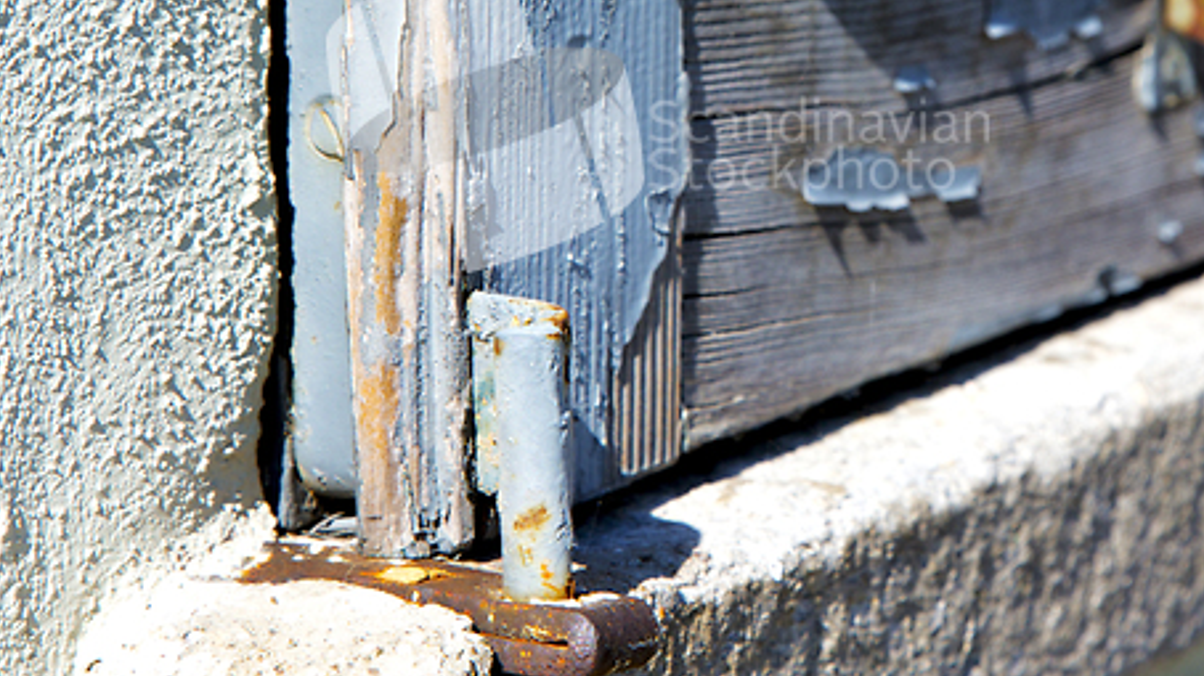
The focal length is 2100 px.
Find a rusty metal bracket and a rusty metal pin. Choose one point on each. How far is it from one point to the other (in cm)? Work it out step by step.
Rusty metal bracket: at (486, 611), depth ≈ 52.9 cm
Rusty metal pin: at (526, 438), depth ≈ 54.6 cm
Gap across the image ≈ 4.2 cm
Depth gap = 54.6 - 52.9 = 1.7 cm
Total distance = √(gap across the image² + depth gap²) = √(4.2² + 1.7²) = 4.5 cm
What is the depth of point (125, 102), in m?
0.538
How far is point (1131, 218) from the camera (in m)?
0.809
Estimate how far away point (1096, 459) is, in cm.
71.3
